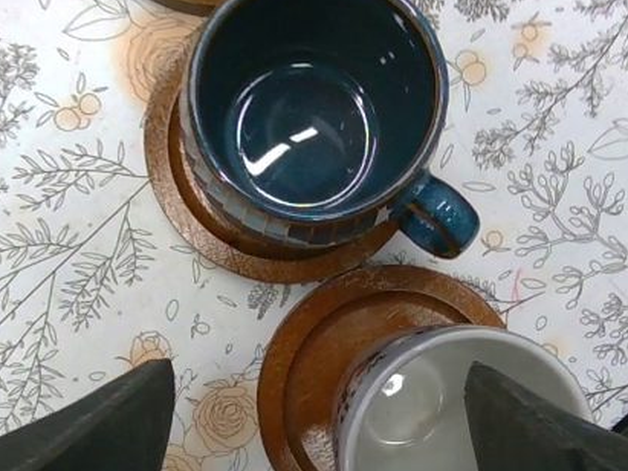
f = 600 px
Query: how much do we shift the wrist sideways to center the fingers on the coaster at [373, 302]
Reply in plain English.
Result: Best guess: 2.0 centimeters right.
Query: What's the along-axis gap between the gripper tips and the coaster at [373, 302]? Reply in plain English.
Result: The coaster at [373, 302] is 7.2 centimeters ahead.
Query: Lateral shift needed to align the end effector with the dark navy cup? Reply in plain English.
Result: It comes to 0.3 centimeters left.
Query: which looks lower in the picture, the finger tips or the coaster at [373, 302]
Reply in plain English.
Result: The finger tips are lower in the picture.
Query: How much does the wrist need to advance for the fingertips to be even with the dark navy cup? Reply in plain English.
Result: About 12.6 centimeters.
